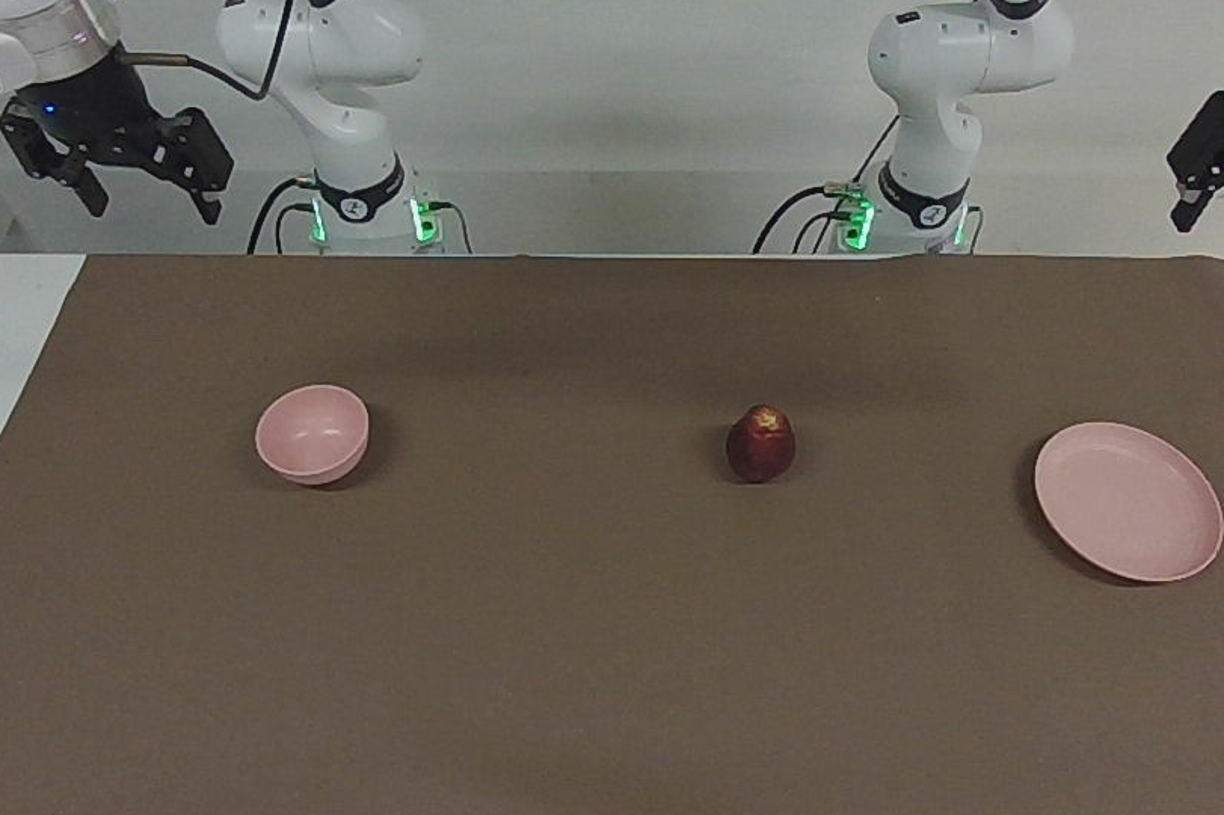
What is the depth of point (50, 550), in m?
0.972
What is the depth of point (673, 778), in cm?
84.4
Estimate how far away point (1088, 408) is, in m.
1.100
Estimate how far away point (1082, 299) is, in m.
1.205
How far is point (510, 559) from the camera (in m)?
0.974
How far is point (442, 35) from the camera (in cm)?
166.2
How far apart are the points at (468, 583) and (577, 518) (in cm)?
13.5
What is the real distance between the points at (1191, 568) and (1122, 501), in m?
0.094
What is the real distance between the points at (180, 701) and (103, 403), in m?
0.401
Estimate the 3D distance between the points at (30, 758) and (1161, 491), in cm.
117.4
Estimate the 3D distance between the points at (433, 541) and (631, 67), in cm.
110.5
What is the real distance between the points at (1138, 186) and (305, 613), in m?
1.887
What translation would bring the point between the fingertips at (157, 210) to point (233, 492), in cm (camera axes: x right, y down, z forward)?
-5.5, 24.6, 27.4
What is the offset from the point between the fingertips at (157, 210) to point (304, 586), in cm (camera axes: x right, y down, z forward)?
4.6, 33.7, 20.7
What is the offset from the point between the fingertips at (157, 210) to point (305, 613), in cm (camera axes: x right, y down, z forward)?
5.3, 36.2, 19.3
